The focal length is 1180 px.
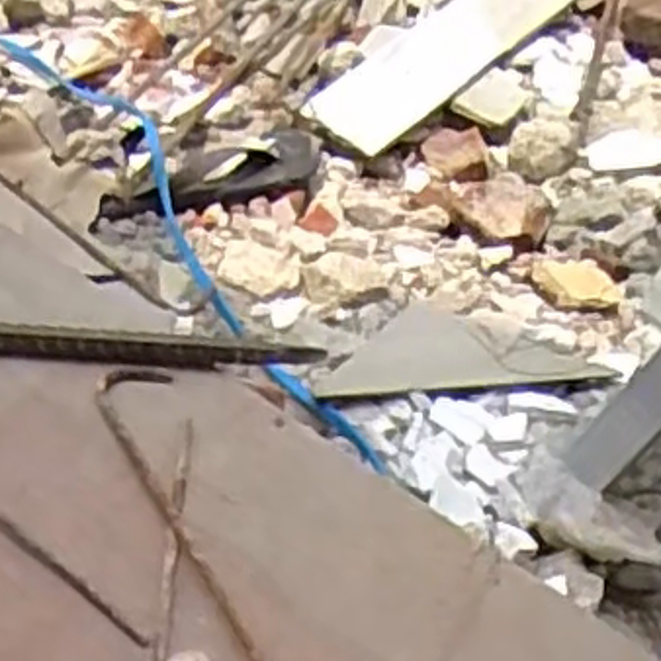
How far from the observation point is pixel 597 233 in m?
1.11

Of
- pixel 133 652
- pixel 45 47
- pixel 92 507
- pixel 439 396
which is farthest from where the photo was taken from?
pixel 45 47

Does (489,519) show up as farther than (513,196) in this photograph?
No

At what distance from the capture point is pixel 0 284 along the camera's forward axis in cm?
84.1

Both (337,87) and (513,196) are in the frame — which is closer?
(513,196)

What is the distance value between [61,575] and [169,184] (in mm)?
449

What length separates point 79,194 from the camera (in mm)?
1041

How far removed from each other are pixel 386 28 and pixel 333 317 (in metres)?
0.52

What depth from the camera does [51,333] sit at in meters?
0.78

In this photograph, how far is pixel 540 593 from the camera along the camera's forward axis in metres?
0.72

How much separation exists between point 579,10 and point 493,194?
0.42m

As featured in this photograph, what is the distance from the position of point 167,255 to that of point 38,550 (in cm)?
37.1

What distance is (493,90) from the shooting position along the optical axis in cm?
122.4

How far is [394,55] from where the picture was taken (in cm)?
127.1

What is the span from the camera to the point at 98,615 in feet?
2.12

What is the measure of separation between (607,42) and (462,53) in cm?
18.6

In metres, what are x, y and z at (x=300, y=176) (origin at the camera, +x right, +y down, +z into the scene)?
(-0.027, -0.139, 1.062)

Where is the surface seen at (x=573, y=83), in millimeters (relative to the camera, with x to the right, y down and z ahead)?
(262, -267, 1276)

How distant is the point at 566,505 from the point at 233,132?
0.51 m

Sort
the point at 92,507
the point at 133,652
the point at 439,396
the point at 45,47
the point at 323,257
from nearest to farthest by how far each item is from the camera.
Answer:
1. the point at 133,652
2. the point at 92,507
3. the point at 439,396
4. the point at 323,257
5. the point at 45,47

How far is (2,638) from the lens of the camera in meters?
0.62

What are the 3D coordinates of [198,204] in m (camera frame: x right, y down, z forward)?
(-0.118, -0.113, 1.047)

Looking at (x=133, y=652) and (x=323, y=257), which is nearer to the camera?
(x=133, y=652)
